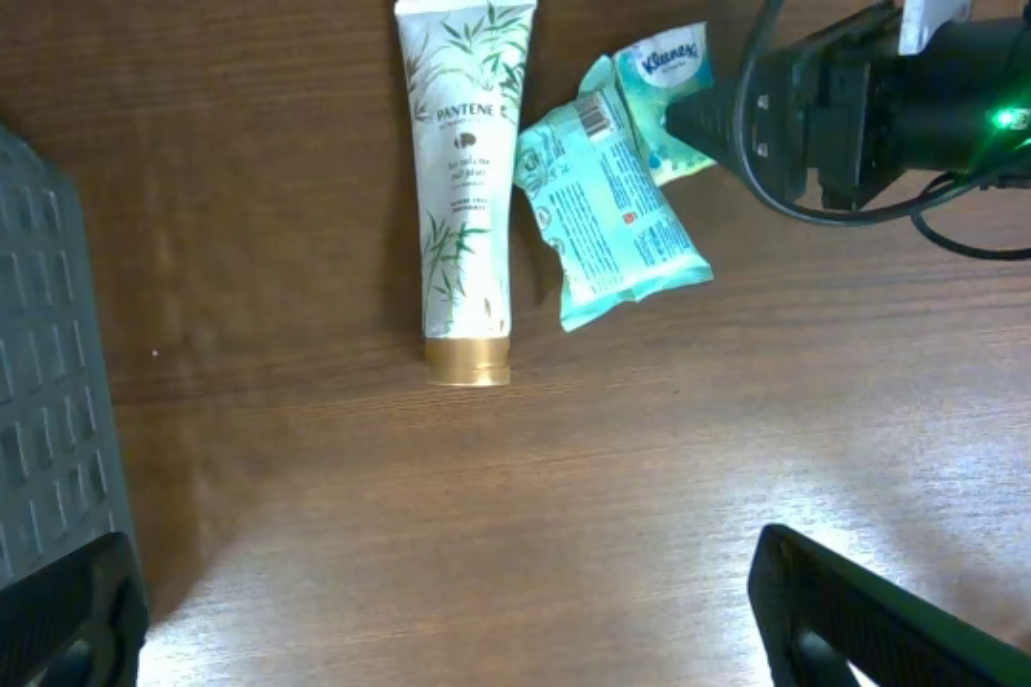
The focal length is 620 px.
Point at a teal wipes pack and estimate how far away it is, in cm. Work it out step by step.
Location: (611, 229)
Edges: (549, 115), (638, 301)
Size in pixels = √((638 - 549)² + (301 - 115)²) = 206 px
Actual size ≈ 11.1 cm
Depth = focal length × actual size / size in pixels = 620 × 11.1 / 206 = 33.4 cm
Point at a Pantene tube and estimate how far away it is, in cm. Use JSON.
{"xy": [462, 35], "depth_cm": 32.8}
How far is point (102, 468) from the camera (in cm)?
35.3
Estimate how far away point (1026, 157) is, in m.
0.225
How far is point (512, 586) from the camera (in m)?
0.402
